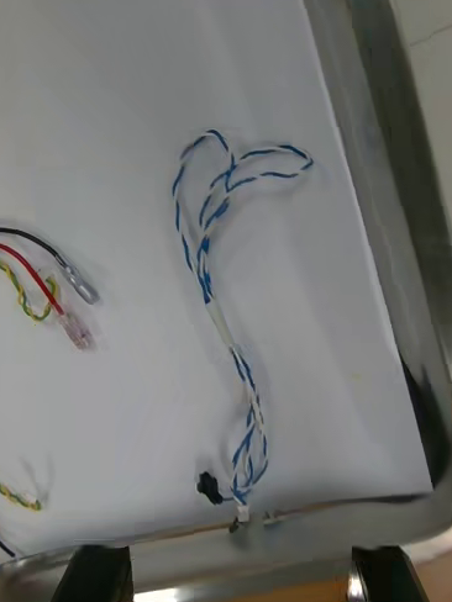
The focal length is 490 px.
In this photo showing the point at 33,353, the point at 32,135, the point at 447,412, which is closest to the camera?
the point at 447,412

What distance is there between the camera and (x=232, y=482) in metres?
0.21

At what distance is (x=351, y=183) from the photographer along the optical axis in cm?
16.9

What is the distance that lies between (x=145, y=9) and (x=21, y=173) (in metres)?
0.07

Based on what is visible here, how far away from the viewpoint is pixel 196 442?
0.20m

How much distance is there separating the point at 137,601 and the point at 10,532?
81 millimetres

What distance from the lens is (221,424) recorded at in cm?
20.2

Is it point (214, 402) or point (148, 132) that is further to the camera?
point (214, 402)

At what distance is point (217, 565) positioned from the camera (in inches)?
7.67

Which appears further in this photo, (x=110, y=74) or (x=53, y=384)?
(x=53, y=384)

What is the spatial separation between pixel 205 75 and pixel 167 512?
0.591ft

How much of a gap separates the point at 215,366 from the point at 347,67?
0.379ft

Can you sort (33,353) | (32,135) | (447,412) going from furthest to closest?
(33,353) → (32,135) → (447,412)

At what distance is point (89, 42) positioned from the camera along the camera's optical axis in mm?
172

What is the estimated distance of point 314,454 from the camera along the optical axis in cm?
19.7

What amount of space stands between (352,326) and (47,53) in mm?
146

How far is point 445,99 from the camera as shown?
0.16 meters

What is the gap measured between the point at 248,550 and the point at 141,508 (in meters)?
0.05

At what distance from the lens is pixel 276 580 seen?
18.4 centimetres

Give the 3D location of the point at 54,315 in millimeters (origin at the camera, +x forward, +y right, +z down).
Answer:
(201, -70, 6)

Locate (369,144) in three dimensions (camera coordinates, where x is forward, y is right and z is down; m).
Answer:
(0.151, 0.045, -0.048)

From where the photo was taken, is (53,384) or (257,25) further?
(53,384)

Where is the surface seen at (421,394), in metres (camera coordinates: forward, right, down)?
(0.178, 0.073, 0.035)
